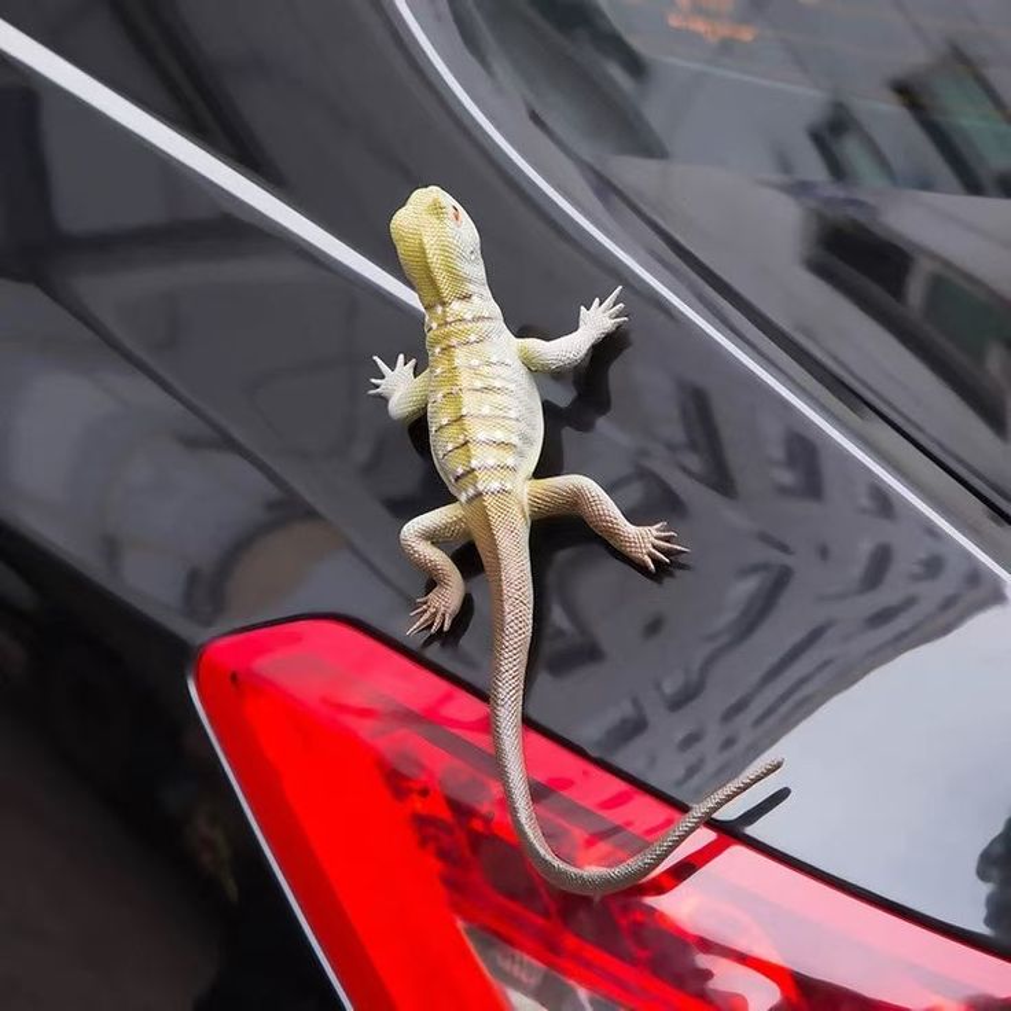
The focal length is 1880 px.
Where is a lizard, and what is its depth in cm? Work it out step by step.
Pixel: (506, 495)
Endpoints: (429, 187), (605, 890)
Size in the image = sqrt((605 - 429)^2 + (890 - 187)^2) = 725 px
True size ≈ 22.0 cm
Distance from the camera = focal length * true size / size in the image = 1880 * 22.0 / 725 = 57.0 cm
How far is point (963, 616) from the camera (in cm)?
50.4
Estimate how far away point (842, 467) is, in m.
0.530
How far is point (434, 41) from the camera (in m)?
0.595
